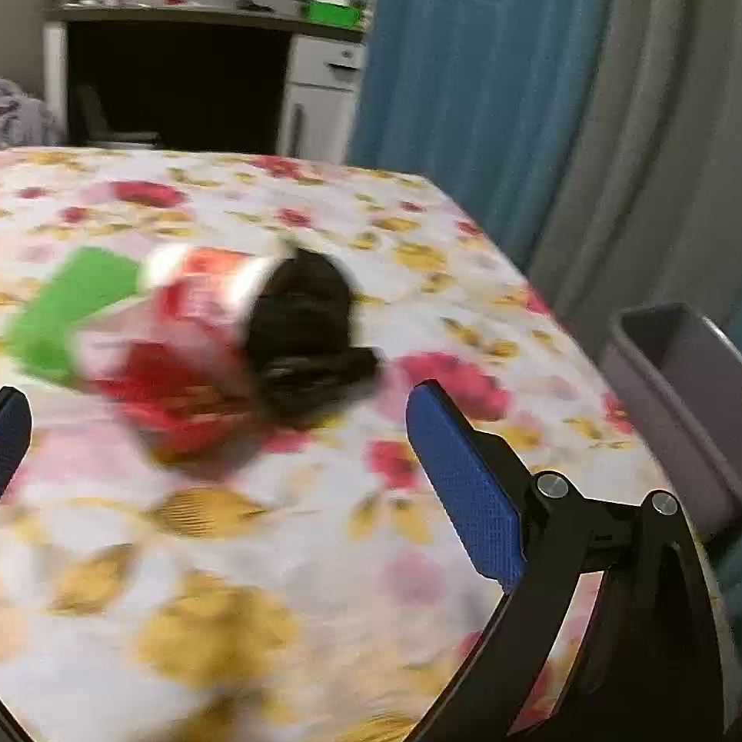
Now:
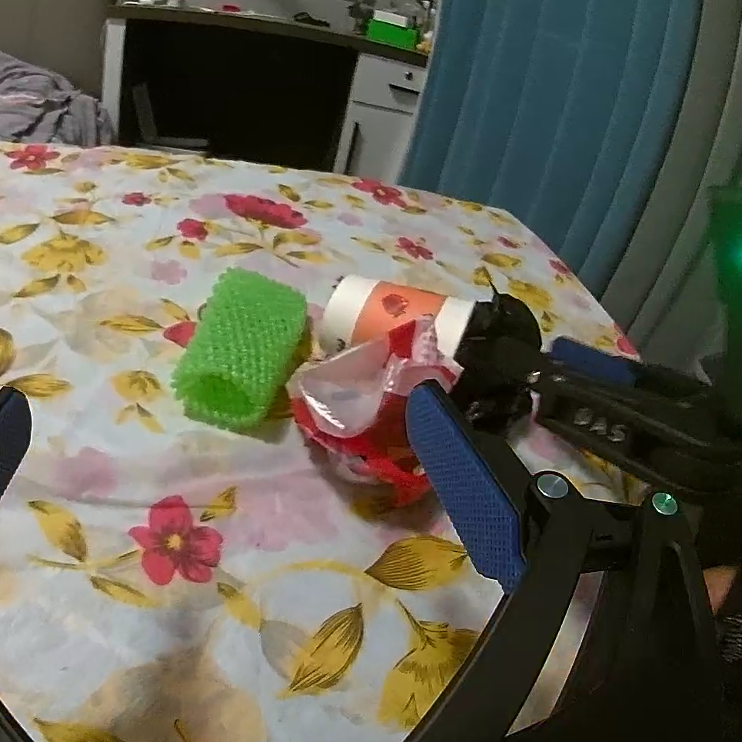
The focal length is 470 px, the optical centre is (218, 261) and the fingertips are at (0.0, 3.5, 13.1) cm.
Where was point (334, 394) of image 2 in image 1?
[95, 344]
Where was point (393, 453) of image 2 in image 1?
[166, 402]
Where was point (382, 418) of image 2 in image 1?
[132, 364]
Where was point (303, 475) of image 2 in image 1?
[105, 422]
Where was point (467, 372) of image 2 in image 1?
[258, 326]
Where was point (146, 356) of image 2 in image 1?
[0, 324]
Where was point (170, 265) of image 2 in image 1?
[43, 248]
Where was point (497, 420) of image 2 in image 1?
[309, 375]
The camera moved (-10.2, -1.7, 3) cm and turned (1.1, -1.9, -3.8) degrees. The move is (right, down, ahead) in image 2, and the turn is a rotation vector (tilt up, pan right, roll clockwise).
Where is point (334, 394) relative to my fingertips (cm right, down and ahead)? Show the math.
Match in image 1: (95, 344)
Lens distortion: small
Without the rotation = (95, 344) rotated by (-1.1, 1.9, 3.8) degrees = (106, 345)
Parallax in x = 106 − 334 = -228 px
Pixels from centre = 106 − 218 = -112 px
Depth = (focal length × move right − pixels from centre × move ahead) ÷ parallax = (470 × (-10.2) − (-112) × 3) ÷ (-228) = (-4794 − (-336)) ÷ (-228) = -4458 ÷ (-228) = 19.6 cm
Right of the camera ≈ 5.1 cm
Down from the camera ≈ 5.8 cm
Offset = (right, down, depth) − fingertips = (5.1, 5.8, 19.6) − (0.0, 3.5, 13.1) = (5.1, 2.3, 6.5) cm
Between the fingers? no
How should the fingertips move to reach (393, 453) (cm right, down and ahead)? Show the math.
Match in image 1: (166, 402)
Lens distortion: too large to triangulate
Depth ≈ 18.0 cm
Right of the camera ≈ 7.5 cm
Down from the camera ≈ 8.3 cm
Offset = (right, down, depth) − fingertips = (7.5, 8.3, 18.0) − (0.0, 3.5, 13.1) = (7.5, 4.8, 4.9) cm
Between the fingers? no
